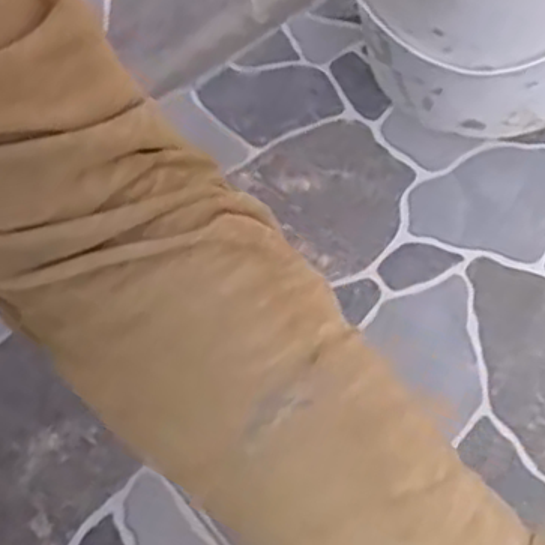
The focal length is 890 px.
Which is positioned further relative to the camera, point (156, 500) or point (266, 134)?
point (266, 134)

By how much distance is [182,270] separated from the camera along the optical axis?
0.317 metres

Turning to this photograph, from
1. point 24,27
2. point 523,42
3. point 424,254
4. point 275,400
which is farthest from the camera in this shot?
point 424,254

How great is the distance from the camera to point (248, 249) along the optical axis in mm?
326

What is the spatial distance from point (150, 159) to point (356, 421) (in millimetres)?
118

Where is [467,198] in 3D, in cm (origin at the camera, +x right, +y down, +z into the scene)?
(12.7, -4.7, 56.6)

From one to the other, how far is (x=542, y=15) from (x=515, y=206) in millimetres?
136

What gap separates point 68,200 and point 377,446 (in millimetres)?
134

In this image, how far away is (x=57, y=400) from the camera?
1.783ft

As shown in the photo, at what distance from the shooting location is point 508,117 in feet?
1.837

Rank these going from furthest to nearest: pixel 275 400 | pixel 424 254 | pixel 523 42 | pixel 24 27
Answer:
pixel 424 254 > pixel 523 42 > pixel 275 400 > pixel 24 27

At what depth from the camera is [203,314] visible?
317 mm

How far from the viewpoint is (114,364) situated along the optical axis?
331 millimetres

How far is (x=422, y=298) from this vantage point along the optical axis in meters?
0.534

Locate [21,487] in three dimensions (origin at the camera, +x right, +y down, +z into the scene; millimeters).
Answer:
(-136, 116, 519)

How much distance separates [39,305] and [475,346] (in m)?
0.268

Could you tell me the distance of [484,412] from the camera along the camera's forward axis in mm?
496

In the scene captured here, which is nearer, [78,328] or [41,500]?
[78,328]

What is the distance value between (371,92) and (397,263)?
144mm

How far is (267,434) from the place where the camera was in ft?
1.044

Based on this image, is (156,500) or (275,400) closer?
(275,400)

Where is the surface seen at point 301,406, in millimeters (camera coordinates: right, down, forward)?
(10, 46, 317)

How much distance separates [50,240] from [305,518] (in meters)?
0.129
